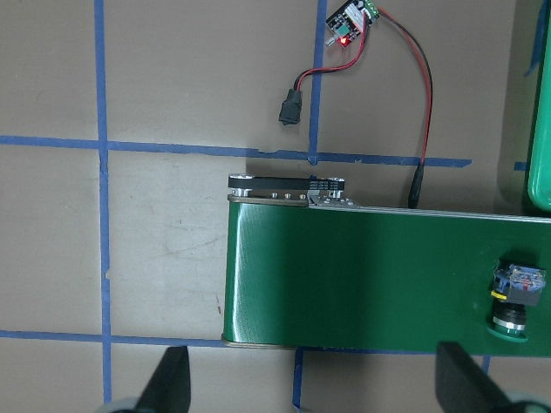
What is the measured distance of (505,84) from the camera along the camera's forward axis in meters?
0.455

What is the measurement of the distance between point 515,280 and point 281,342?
0.246m

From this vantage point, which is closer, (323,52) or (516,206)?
(323,52)

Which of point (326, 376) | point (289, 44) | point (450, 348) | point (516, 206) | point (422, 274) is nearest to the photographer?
point (450, 348)

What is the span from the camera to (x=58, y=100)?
0.453 m

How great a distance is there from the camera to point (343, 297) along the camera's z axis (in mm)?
418

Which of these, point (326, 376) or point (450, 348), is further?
point (326, 376)

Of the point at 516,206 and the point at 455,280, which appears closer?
the point at 455,280

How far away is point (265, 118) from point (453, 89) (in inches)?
8.47

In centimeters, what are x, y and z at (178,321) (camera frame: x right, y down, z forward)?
(-12.0, 14.2, 50.0)

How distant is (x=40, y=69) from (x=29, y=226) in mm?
181

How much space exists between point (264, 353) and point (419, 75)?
1.244 feet

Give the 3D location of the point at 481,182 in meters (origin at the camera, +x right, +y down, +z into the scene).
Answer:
(0.243, -0.028, 0.474)

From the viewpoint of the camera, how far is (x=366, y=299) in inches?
16.51

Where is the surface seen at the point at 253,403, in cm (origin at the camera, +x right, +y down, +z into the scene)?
(-2.9, 25.4, 52.0)

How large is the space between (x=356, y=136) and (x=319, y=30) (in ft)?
0.399

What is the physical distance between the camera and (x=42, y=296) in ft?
1.616

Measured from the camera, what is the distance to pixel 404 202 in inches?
18.75

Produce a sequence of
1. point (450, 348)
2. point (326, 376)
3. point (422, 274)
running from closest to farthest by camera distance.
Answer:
point (450, 348) < point (422, 274) < point (326, 376)

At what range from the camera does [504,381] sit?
518mm

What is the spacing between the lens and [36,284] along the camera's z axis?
1.607ft

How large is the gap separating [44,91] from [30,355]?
323 mm

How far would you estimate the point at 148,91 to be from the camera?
1.483 ft
